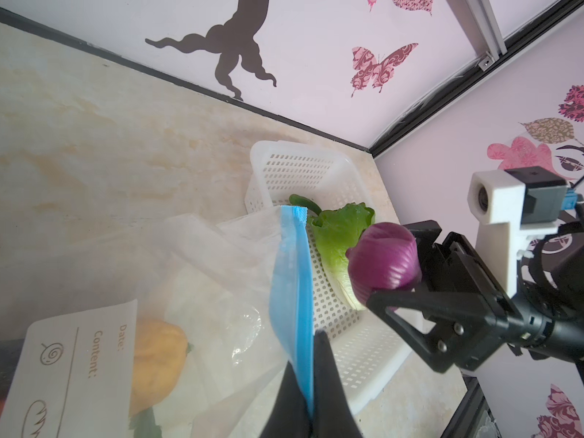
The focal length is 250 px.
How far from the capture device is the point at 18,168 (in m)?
0.274

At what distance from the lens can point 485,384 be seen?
0.650 m

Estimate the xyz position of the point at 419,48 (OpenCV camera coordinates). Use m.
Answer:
(0.321, -0.399, 0.573)

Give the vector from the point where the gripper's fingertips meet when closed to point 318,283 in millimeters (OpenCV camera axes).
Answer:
(45, 64, 362)

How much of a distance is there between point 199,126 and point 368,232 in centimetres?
36.1

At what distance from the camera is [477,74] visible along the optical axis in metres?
0.647

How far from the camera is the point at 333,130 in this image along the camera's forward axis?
2.480ft

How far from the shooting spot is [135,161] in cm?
35.0

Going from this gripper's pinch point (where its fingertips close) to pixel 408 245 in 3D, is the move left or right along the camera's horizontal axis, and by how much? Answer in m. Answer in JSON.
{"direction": "right", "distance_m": 0.087}

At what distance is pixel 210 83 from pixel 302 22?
0.214 meters

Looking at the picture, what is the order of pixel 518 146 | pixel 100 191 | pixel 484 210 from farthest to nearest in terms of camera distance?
1. pixel 518 146
2. pixel 100 191
3. pixel 484 210

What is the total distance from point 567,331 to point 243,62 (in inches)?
23.09

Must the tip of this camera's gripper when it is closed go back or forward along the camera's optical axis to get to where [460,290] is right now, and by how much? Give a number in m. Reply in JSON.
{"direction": "forward", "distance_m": 0.099}

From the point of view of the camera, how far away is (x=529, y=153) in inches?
22.68

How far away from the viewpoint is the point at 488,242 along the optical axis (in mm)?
188

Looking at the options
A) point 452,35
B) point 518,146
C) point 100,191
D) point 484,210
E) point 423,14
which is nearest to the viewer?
point 484,210

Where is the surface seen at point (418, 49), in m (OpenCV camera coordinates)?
(0.319, -0.397, 0.576)

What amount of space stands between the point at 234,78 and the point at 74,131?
0.304 m

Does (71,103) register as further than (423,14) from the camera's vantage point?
No

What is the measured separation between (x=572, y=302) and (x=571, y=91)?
25.50 inches

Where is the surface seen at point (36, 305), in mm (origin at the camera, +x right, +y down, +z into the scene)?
(-234, 74, 245)

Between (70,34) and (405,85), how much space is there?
2.417 feet

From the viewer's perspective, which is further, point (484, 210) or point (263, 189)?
point (263, 189)

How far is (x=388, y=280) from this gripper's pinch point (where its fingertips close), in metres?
0.114

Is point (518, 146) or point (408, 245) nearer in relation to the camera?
point (408, 245)

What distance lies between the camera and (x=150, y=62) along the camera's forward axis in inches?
17.20

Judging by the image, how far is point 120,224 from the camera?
1.014 ft
